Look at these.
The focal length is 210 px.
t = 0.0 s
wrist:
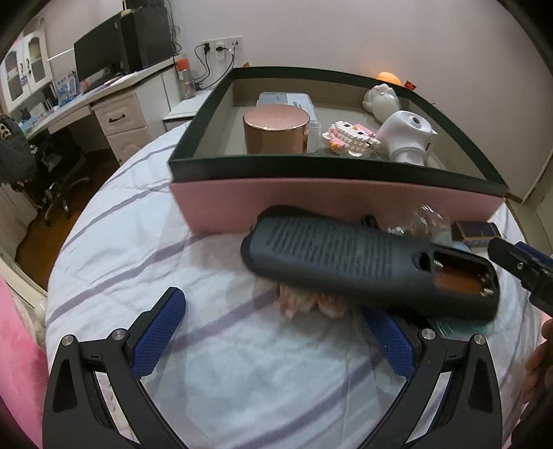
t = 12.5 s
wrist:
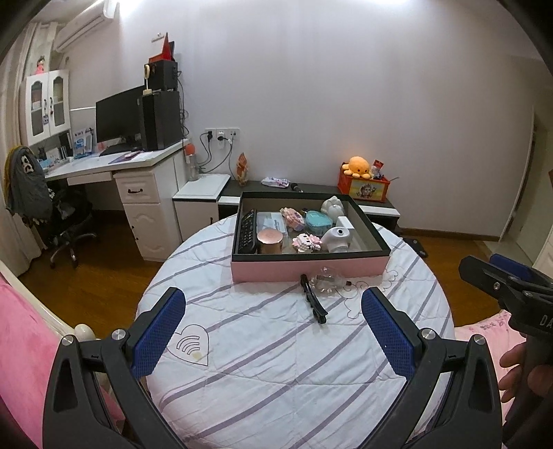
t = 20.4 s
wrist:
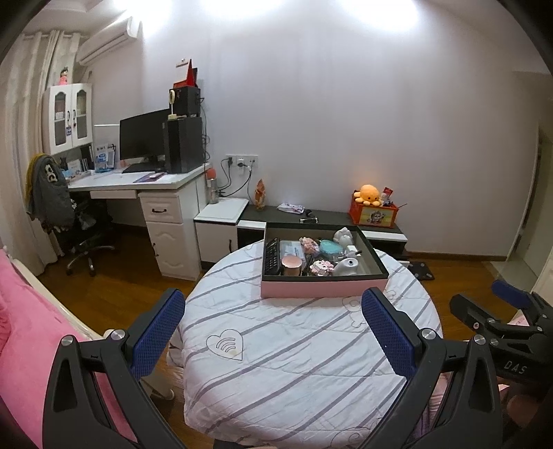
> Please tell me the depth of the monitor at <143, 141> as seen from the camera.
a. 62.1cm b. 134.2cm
b.
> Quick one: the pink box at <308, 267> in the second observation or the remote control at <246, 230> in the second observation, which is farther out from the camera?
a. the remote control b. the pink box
a.
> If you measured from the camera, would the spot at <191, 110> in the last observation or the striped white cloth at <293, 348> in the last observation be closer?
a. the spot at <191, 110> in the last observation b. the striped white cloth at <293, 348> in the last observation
b.
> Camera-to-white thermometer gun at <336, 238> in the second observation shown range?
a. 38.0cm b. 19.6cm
a.
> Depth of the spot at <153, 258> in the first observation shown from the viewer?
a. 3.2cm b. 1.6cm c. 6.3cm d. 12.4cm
d.
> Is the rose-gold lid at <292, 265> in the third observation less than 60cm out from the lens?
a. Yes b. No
a.
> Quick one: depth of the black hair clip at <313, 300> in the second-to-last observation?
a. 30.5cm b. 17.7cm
a.
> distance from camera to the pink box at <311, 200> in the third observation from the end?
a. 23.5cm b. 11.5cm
b.
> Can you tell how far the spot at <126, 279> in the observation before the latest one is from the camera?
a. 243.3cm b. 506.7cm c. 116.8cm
c.
